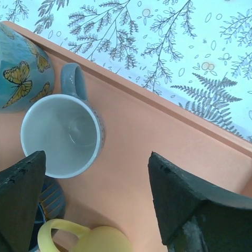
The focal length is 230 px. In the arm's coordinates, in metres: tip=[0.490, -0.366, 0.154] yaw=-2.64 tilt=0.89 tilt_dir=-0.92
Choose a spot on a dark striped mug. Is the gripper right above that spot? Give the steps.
Dark striped mug: at (50, 197)
Spot straight below the gripper: (115, 144)
Offset right in the picture ≈ -0.064 m
Offset up in the picture ≈ -0.054 m
Picture right, in the arm's axes = (cos(yaw), sin(yaw)) = (cos(-2.64), sin(-2.64)) = (-0.877, -0.481)
Picture up, in the arm's axes = (-sin(yaw), cos(yaw)) = (0.481, -0.877)
Move = offset right × picture right + offset up × picture up = -0.064 × (-0.877, -0.481) + (-0.054) × (0.481, -0.877) = (0.030, 0.078) m
Goal = tip + move = (0.490, -0.366) + (0.030, 0.078) = (0.520, -0.288) m
Length of the move = √(0.030² + 0.078²) = 0.084 m
Lined up (within 0.02 m)? 0.084 ≥ 0.02, so no
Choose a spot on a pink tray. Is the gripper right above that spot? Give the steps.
Pink tray: at (169, 141)
Spot straight below the gripper: (115, 144)
Offset right in the picture ≈ 0.061 m
Offset up in the picture ≈ 0.004 m
Picture right, in the arm's axes = (cos(yaw), sin(yaw)) = (cos(-2.64), sin(-2.64)) = (-0.877, -0.481)
Picture up, in the arm's axes = (-sin(yaw), cos(yaw)) = (0.481, -0.877)
Move = offset right × picture right + offset up × picture up = 0.061 × (-0.877, -0.481) + 0.004 × (0.481, -0.877) = (-0.052, -0.033) m
Goal = tip + move = (0.490, -0.366) + (-0.052, -0.033) = (0.438, -0.399) m
Length of the move = √((-0.052)² + (-0.033)²) = 0.062 m
Lined up (within 0.02 m)? 0.062 ≥ 0.02, so no
